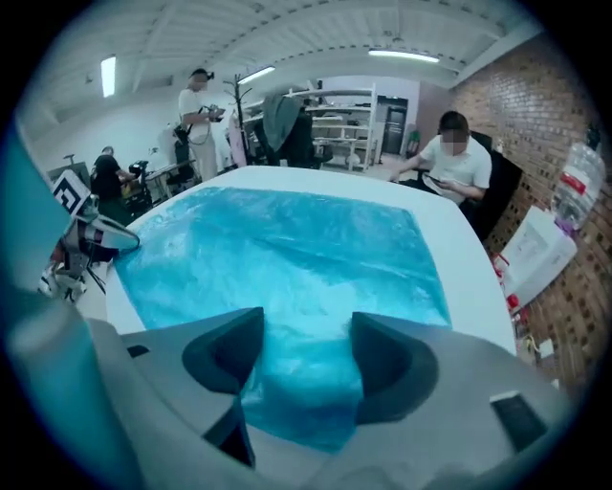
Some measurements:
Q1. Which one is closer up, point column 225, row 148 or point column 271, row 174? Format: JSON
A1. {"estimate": "point column 271, row 174"}

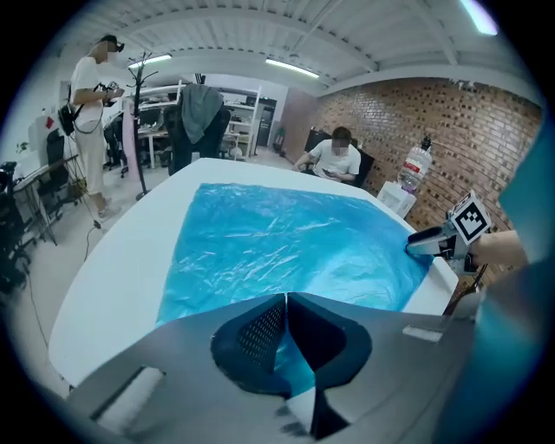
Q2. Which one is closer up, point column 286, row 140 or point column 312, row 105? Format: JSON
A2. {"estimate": "point column 312, row 105"}

